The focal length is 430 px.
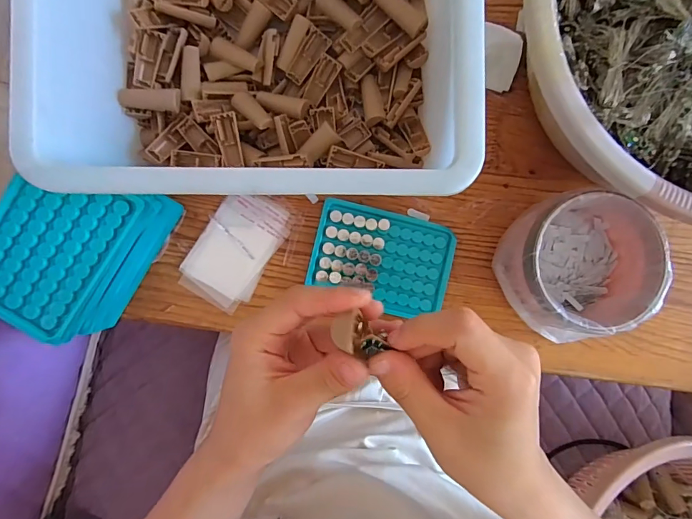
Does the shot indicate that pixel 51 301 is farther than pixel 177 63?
No

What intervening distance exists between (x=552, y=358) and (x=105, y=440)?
505 mm

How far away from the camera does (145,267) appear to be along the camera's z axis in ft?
1.355

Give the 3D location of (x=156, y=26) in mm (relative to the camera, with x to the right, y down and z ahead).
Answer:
(-163, -203, 387)

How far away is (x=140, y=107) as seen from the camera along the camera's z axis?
0.392 meters

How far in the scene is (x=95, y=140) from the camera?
0.356 meters

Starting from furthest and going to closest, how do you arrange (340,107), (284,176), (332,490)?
1. (340,107)
2. (332,490)
3. (284,176)

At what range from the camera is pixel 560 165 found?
414 mm

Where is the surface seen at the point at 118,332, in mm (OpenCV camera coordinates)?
(-269, 86, 533)

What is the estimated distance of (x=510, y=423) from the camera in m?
0.183

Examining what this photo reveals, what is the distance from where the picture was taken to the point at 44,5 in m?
0.316

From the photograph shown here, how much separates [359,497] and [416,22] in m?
0.392

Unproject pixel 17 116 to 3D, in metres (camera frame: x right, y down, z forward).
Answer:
(-0.217, -0.095, 0.304)

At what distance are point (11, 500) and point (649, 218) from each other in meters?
0.657

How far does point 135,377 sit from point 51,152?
299 mm

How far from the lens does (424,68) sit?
1.283 ft

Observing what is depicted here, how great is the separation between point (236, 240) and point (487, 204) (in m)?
0.251

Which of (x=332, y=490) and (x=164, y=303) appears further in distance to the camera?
(x=164, y=303)

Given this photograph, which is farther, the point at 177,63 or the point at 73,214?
the point at 177,63

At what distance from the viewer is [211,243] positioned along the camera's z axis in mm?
422

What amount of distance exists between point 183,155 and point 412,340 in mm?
297

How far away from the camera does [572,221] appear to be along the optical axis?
404mm

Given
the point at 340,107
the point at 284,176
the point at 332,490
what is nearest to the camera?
the point at 284,176
